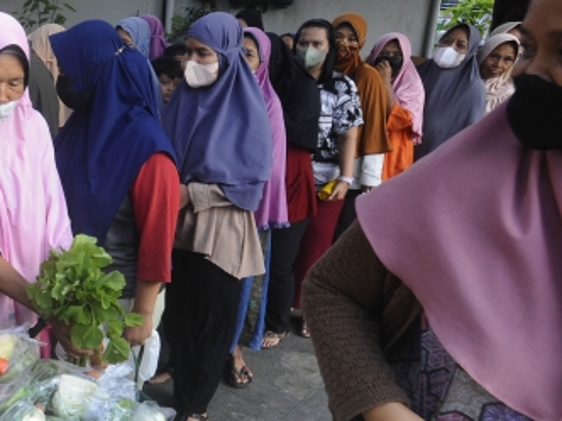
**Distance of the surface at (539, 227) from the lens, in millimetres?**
1397 mm

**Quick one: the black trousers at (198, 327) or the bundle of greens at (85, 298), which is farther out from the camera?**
the black trousers

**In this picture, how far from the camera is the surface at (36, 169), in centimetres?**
254.2 cm

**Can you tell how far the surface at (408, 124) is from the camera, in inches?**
187.4 in

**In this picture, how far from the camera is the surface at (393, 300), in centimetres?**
157.8 cm

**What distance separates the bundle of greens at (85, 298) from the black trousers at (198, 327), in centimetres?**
141.5 cm

